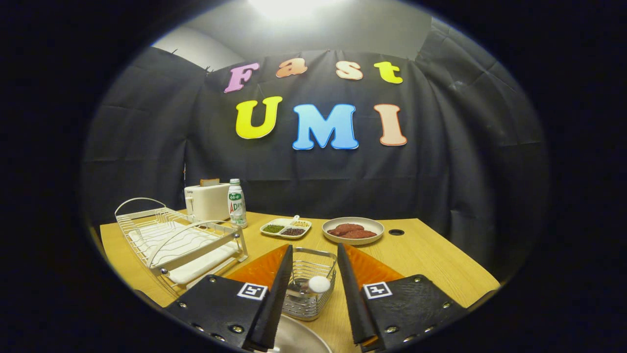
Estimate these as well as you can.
the plastic bottle near (237, 203)-the wooden table near (431, 255) closer to camera	The wooden table.
the white toaster near (206, 201)-the spot at (402, 202) closer to camera	The white toaster near (206, 201).
the round grey bowl near (353, 230)-the spot at (423, 82) closer to camera	The round grey bowl near (353, 230).
the spot at (445, 120)-the white divided dish near (286, 228) closer to camera	The white divided dish near (286, 228).
